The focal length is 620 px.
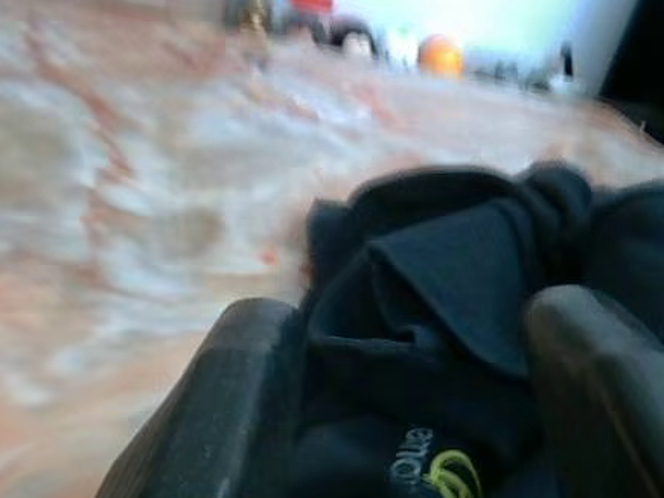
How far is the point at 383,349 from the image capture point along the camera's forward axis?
0.191 metres

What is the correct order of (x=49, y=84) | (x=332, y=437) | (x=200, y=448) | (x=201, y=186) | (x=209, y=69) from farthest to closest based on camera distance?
(x=209, y=69), (x=49, y=84), (x=201, y=186), (x=332, y=437), (x=200, y=448)

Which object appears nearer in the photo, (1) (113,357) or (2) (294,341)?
(2) (294,341)

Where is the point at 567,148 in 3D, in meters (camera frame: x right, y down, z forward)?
(0.240, -0.102, 0.622)

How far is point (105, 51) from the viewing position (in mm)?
627

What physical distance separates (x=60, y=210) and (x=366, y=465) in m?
0.247

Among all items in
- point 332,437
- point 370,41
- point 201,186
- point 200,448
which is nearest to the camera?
point 200,448

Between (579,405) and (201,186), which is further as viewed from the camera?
(201,186)

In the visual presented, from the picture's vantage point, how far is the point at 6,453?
20.6 centimetres

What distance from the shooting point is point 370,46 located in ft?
4.263

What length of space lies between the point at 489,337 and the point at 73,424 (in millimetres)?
147

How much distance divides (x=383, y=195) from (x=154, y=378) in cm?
12.3

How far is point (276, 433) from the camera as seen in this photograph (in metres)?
0.072

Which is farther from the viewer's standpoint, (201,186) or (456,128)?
(456,128)

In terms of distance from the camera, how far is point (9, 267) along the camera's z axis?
29.4cm

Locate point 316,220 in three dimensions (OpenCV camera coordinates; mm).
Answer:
(-8, -15, 327)

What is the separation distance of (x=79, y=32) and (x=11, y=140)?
31.2 cm

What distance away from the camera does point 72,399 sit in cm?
22.9

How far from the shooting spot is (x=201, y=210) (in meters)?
0.369

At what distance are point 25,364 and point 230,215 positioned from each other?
0.154 meters

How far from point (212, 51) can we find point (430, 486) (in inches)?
24.89

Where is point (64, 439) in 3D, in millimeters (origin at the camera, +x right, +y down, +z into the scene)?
(-91, 65, 214)

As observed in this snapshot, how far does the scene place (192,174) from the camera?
410mm
